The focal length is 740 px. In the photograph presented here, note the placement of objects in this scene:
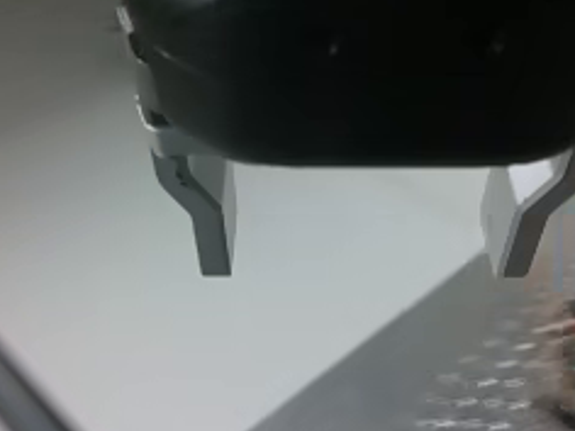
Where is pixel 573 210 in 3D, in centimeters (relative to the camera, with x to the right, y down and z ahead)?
(20.7, -0.4, 53.3)

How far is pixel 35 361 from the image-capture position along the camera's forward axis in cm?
69.9

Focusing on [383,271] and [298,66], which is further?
[383,271]

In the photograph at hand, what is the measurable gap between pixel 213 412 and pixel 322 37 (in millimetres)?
385

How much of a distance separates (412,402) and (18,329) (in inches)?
19.82

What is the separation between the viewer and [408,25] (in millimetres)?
78

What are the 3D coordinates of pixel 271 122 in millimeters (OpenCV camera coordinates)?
(-2, -11, 88)

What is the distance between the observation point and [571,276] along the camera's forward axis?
1.569 feet

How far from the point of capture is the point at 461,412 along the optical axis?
389 millimetres

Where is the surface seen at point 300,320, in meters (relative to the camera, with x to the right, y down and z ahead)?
(0.008, 0.064, 0.451)

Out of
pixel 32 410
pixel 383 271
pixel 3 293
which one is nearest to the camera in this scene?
pixel 32 410

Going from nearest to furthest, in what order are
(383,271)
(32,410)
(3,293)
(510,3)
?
(510,3) → (32,410) → (383,271) → (3,293)

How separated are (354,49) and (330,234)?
43.8 centimetres

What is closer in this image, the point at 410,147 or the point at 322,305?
the point at 410,147

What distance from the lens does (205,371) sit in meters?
0.449

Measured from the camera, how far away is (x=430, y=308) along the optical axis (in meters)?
0.449

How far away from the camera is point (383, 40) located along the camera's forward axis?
0.080 meters

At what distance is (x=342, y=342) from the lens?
17.24 inches

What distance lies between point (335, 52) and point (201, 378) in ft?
1.309

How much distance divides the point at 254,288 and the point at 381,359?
0.100m

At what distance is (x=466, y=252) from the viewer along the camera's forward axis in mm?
508

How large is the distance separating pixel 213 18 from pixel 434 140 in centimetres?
3.0

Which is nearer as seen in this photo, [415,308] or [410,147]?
[410,147]
